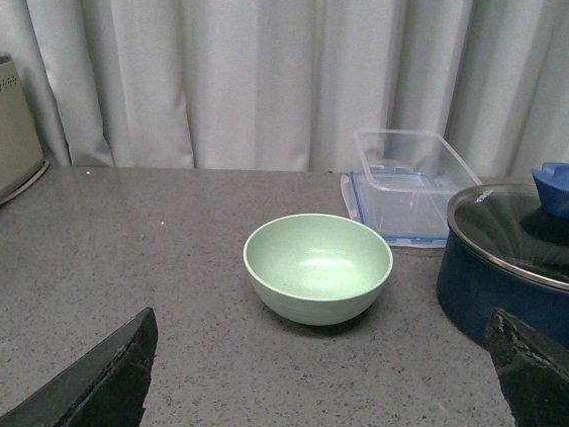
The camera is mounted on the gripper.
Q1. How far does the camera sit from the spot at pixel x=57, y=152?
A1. 69.7 cm.

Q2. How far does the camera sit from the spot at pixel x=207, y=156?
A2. 69.6 cm.

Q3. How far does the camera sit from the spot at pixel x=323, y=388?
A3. 31.5 cm.

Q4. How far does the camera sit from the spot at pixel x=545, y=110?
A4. 67.8 cm.

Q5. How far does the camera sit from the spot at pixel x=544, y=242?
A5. 35.1 cm.

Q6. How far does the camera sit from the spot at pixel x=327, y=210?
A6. 58.4 cm.

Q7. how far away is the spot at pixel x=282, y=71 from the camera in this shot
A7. 61.8 cm.

